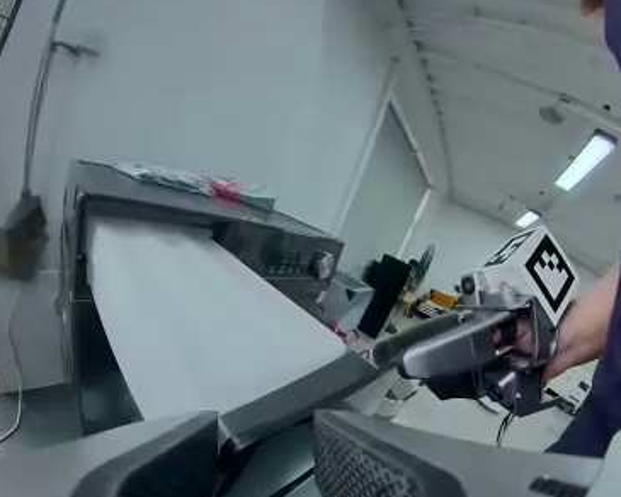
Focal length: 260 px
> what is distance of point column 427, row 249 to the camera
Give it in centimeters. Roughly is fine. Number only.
387
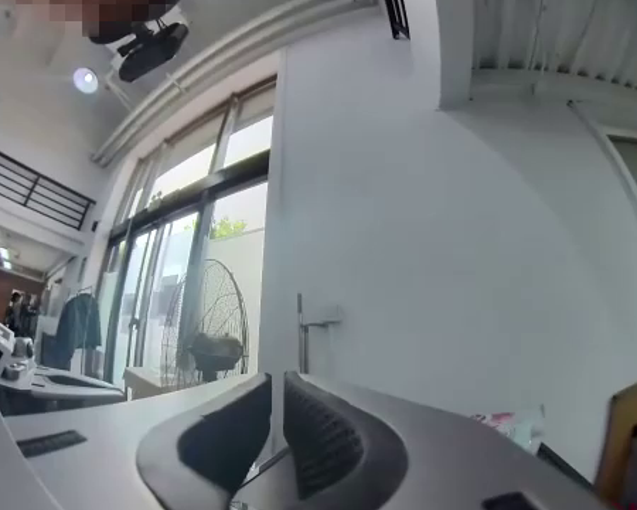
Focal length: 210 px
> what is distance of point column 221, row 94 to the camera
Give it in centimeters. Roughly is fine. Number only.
283
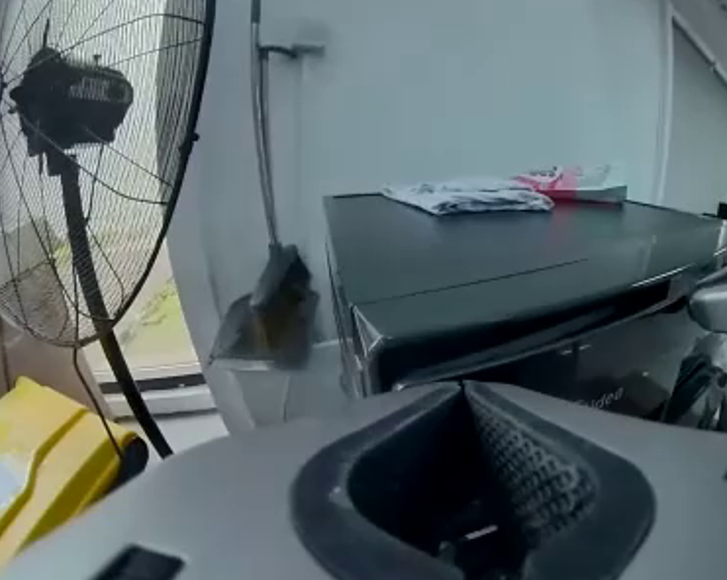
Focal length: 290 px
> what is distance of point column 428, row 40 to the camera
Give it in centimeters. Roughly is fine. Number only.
68
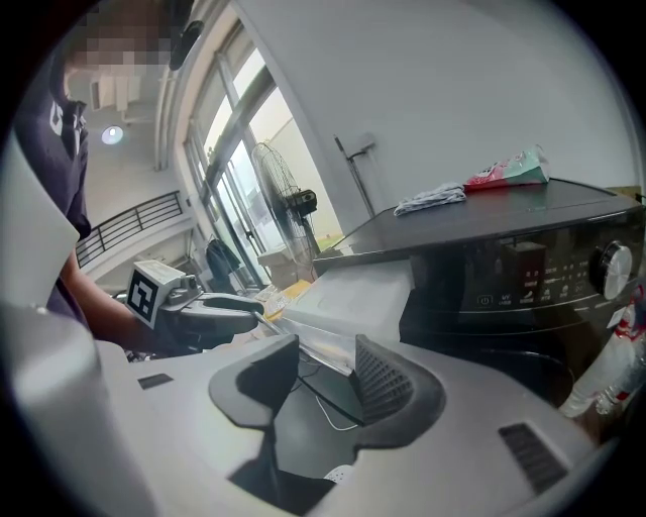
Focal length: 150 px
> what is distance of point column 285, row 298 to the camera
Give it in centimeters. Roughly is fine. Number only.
101
